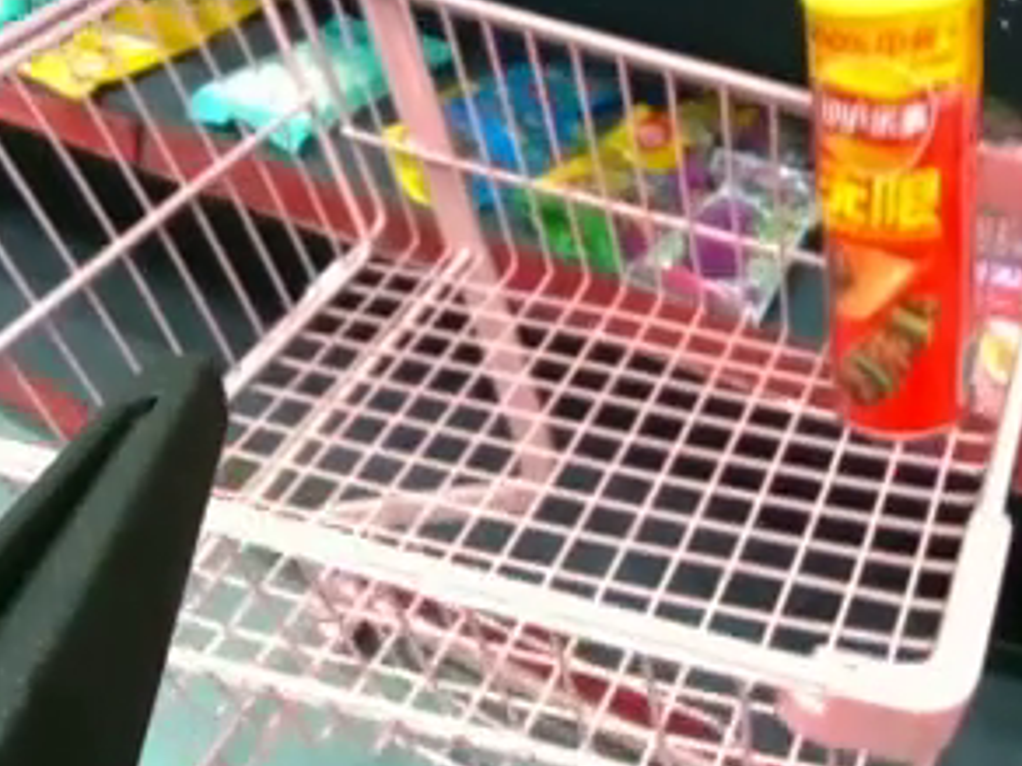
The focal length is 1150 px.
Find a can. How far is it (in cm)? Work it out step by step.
Location: (904, 183)
Endpoints: (817, 183), (971, 183)
Apparent size = 971 − 817 = 154 px
Actual size ≈ 6.1 cm
Depth = focal length × actual size / apparent size = 1150 × 6.1 / 154 = 45.6 cm
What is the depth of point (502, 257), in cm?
80.3
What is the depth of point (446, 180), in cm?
68.8
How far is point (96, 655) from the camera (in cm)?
9.6
